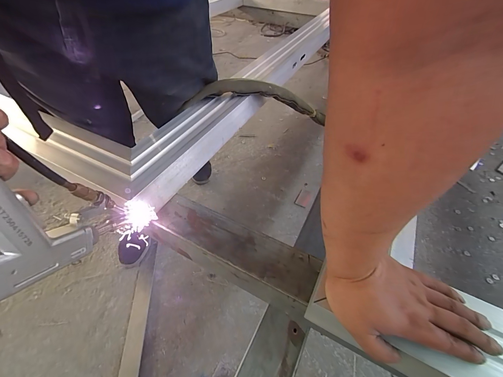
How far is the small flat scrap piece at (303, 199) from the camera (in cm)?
103.8
